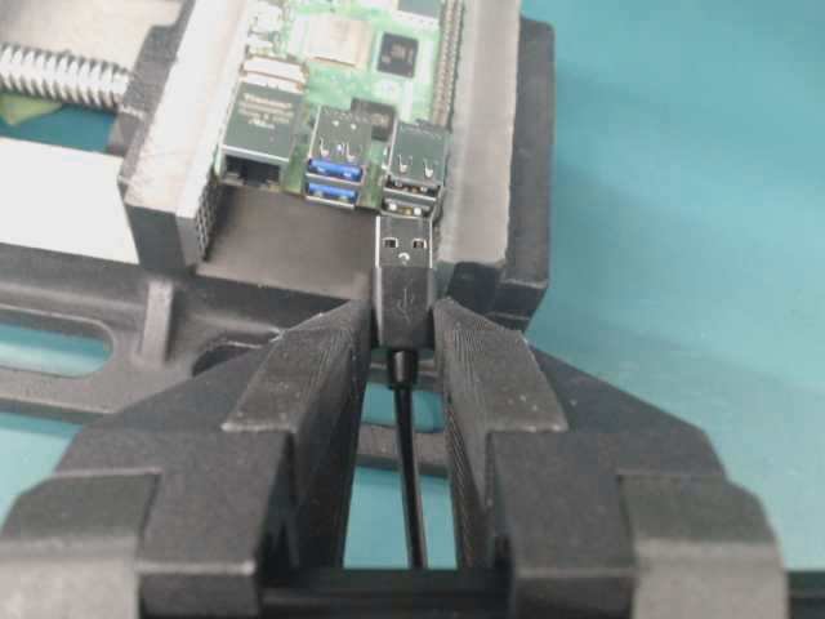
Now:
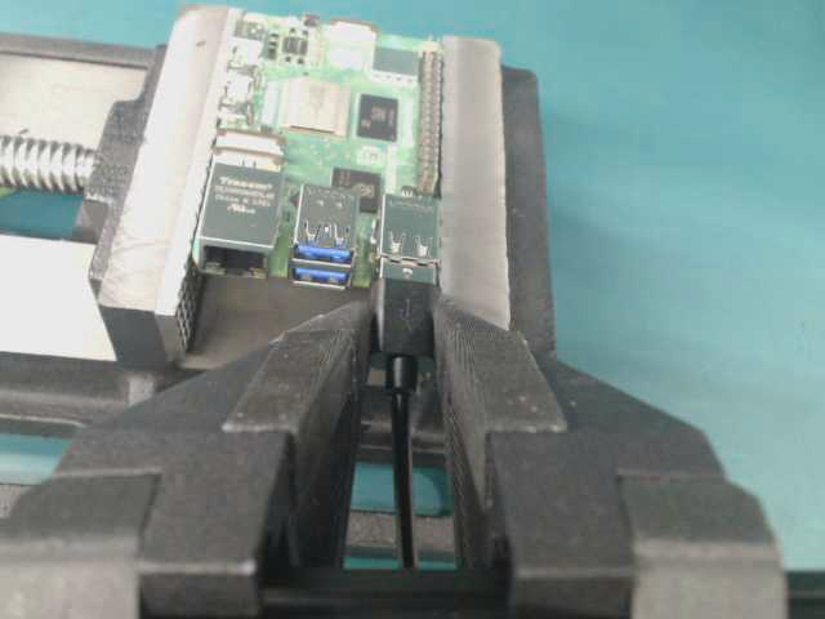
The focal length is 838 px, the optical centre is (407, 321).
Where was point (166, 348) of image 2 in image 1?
[185, 253]
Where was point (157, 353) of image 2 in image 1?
[177, 259]
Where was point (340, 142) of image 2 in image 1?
[361, 75]
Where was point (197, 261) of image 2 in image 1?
[218, 172]
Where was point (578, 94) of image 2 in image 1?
[598, 56]
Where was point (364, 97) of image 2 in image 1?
[386, 35]
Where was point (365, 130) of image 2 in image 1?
[385, 66]
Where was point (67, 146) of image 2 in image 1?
[105, 64]
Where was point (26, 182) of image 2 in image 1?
[65, 96]
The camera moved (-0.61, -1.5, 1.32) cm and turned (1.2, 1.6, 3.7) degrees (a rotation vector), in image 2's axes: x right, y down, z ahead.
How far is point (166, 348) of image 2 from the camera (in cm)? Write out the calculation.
Match in image 1: (185, 253)
Lens distortion: small
Without the rotation = (185, 253) rotated by (-1.2, -1.6, -3.7) degrees = (157, 285)
Parallax in y = 285 - 348 = -63 px
Pixels from centre = 285 - 321 = -36 px
Depth = (focal length * move down - pixels from centre * move ahead) / parallax = (838 * (-1.5) - (-36) * 1.32) / (-63) = (-1257 - (-47.52)) / (-63) = -1209.48 / (-63) = 19.2 cm
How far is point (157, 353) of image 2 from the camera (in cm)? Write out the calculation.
Match in image 1: (177, 259)
Lens distortion: small
Without the rotation = (177, 259) rotated by (-1.2, -1.6, -3.7) degrees = (149, 292)
Parallax in y = 292 - 353 = -61 px
Pixels from centre = 292 - 321 = -29 px
Depth = (focal length * move down - pixels from centre * move ahead) / parallax = (838 * (-1.5) - (-29) * 1.32) / (-61) = (-1257 - (-38.28)) / (-61) = -1218.72 / (-61) = 20.0 cm
